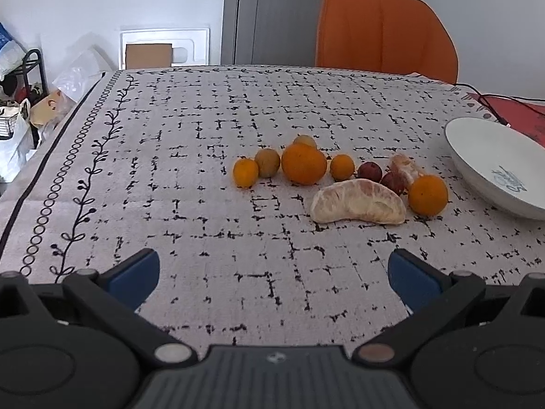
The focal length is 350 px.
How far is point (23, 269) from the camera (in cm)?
20.1
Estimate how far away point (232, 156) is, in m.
0.347
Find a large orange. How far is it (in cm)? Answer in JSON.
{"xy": [303, 164], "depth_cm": 31.2}
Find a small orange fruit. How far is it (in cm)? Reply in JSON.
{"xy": [428, 193], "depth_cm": 29.6}
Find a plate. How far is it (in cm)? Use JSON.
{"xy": [508, 168], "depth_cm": 39.5}
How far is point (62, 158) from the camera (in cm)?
31.5
